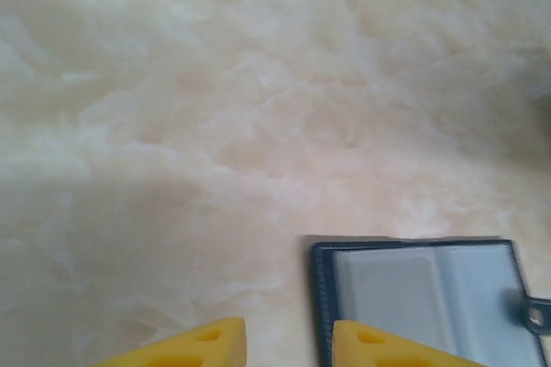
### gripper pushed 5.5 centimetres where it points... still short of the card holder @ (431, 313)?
Yes

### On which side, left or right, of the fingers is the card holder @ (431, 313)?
For the card holder @ (431, 313), it's right.

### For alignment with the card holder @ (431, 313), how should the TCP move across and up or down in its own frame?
Shift 7.3 centimetres right and 6.0 centimetres down.

